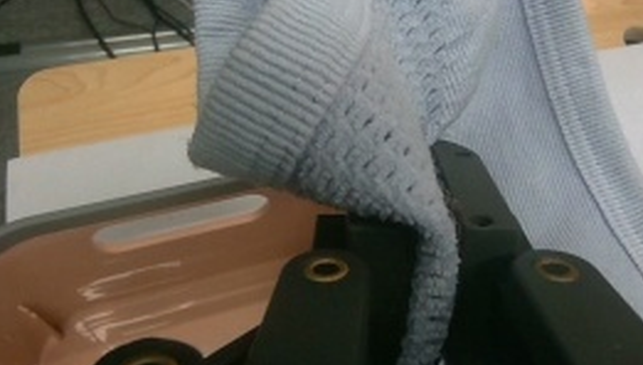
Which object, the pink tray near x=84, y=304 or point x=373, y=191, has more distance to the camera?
The pink tray near x=84, y=304.
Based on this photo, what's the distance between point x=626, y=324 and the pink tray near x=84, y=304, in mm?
286 mm.
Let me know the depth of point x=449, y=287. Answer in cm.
8.1 cm.
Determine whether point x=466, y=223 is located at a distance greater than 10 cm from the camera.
No.
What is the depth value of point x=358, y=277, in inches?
2.9 in.
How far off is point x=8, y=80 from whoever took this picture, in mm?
1206 mm.
